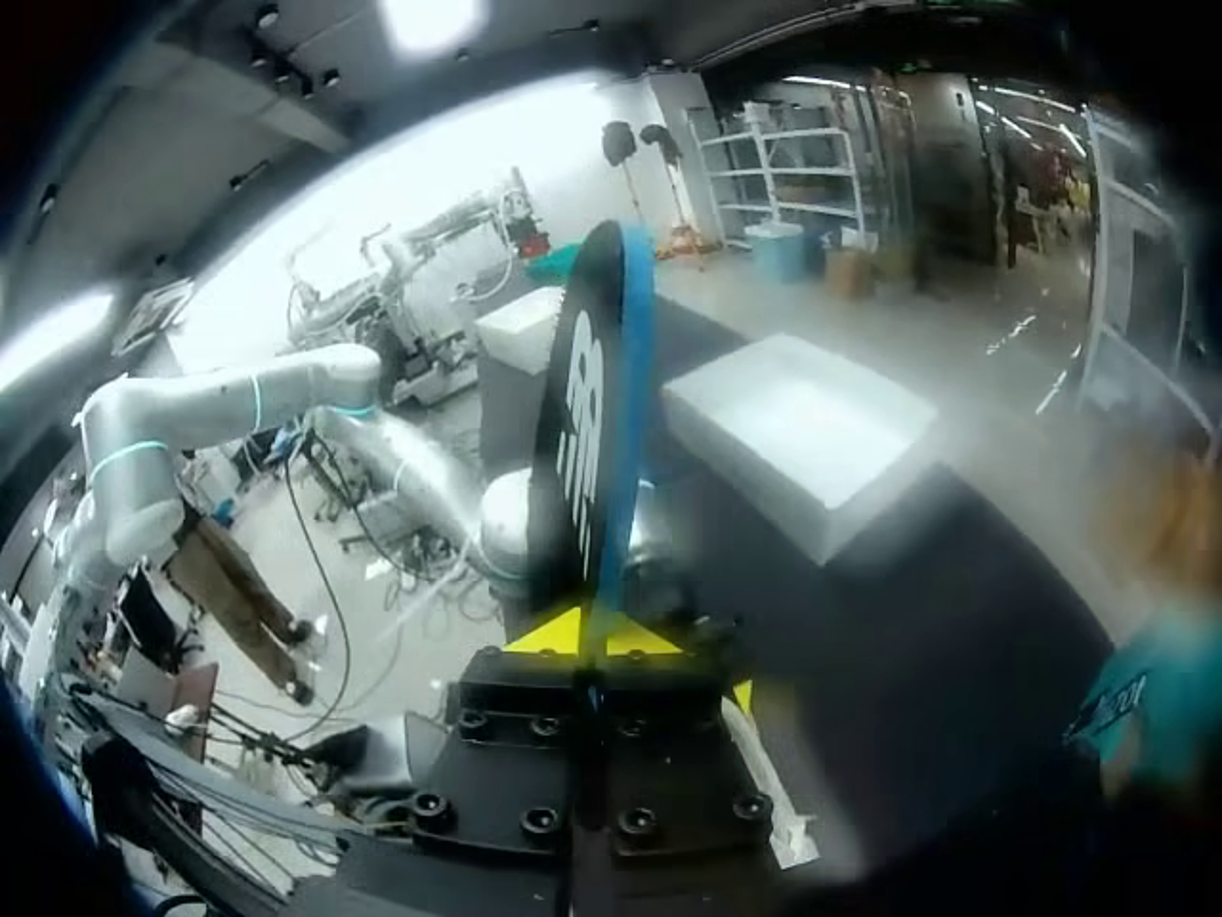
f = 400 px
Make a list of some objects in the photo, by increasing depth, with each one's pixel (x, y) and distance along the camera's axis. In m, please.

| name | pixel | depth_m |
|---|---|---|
| white rectangular box | [821, 444] | 0.454 |
| white rectangular box | [520, 333] | 1.064 |
| brown cardboard box | [894, 262] | 2.319 |
| brown cardboard box | [848, 270] | 2.413 |
| blue storage bin | [779, 255] | 2.995 |

